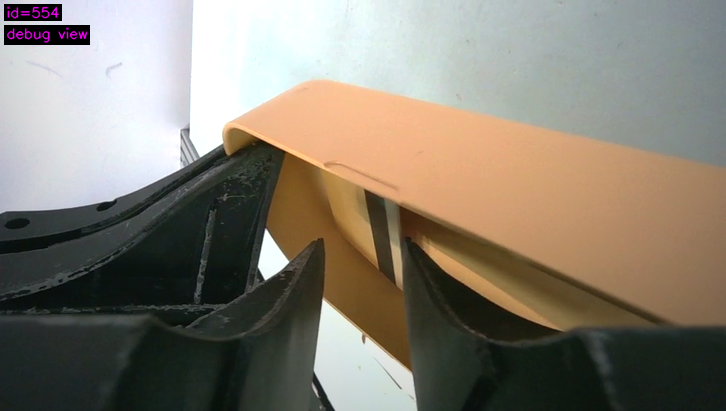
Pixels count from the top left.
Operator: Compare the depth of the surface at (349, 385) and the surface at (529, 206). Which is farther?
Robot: The surface at (349, 385)
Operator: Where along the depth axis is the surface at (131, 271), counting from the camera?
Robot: 15.5 cm
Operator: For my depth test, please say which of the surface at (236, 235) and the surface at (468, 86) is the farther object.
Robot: The surface at (468, 86)
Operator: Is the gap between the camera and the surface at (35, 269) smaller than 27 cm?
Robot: Yes
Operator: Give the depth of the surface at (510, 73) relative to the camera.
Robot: 18.4 cm
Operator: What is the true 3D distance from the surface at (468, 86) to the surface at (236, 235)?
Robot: 14.6 cm
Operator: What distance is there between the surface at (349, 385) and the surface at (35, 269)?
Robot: 28.1 cm
